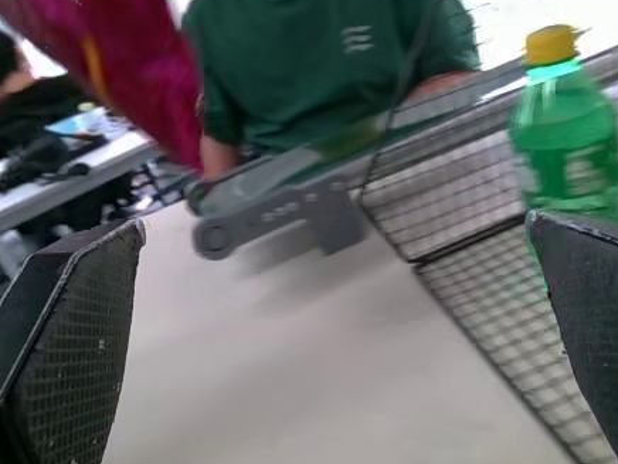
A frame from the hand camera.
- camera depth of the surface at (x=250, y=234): 46.8 centimetres.
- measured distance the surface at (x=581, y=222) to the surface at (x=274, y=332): 34.2 centimetres.
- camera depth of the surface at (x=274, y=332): 41.7 centimetres.
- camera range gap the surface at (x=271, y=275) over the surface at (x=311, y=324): 8.0 centimetres.
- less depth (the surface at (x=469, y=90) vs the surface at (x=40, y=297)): The surface at (x=40, y=297).
